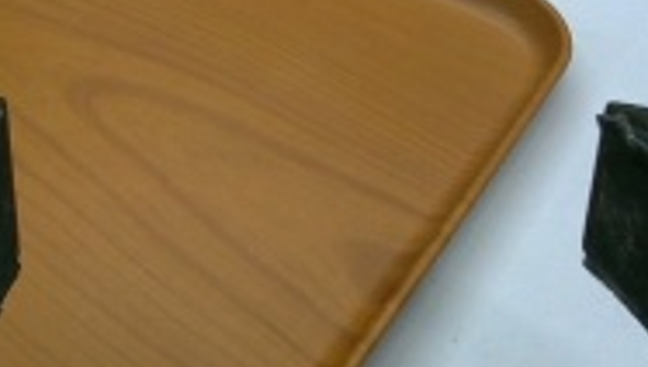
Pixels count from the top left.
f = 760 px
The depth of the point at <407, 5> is 26.5 cm.
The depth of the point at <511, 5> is 25.9 cm.
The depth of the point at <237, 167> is 20.7 cm.
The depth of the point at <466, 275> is 19.5 cm.
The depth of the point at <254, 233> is 19.3 cm.
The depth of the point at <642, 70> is 25.7 cm.
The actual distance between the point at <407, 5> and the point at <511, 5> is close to 3.5 cm.
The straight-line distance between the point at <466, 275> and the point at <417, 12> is 10.6 cm.
